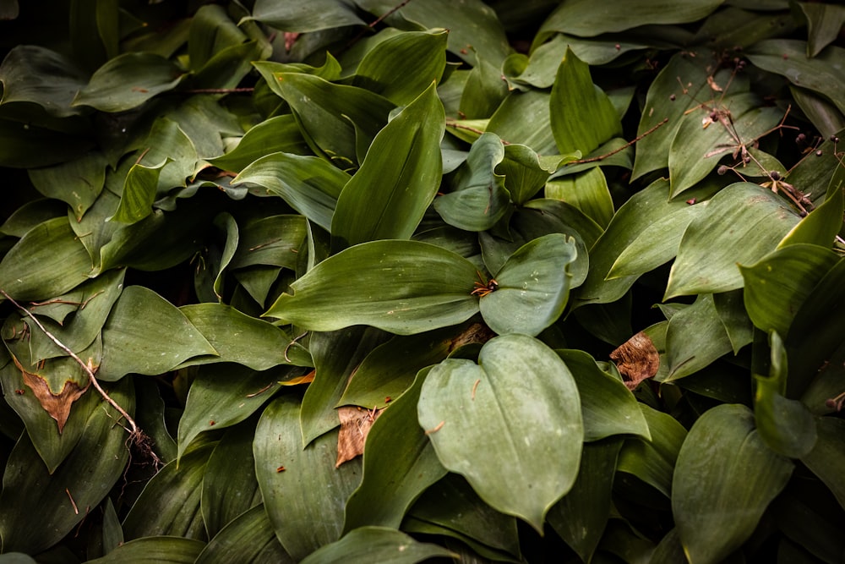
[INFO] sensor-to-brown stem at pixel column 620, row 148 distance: 61.3cm.
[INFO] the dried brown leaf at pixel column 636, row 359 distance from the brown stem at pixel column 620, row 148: 16.4cm.
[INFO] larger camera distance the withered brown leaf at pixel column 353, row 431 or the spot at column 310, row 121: The spot at column 310, row 121.
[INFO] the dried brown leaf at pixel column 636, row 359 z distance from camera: 53.5cm.
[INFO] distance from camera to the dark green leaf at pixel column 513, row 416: 45.4cm.
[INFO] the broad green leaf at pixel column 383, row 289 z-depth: 51.4cm.
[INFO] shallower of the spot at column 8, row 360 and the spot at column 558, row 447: The spot at column 558, row 447.
